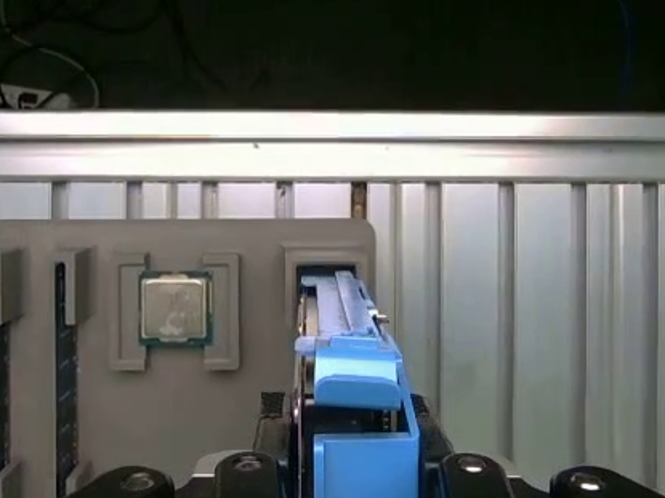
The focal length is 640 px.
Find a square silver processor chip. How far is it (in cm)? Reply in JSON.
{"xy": [175, 308], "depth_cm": 31.8}
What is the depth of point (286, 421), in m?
0.137
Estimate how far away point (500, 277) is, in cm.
34.3
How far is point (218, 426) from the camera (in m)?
0.330
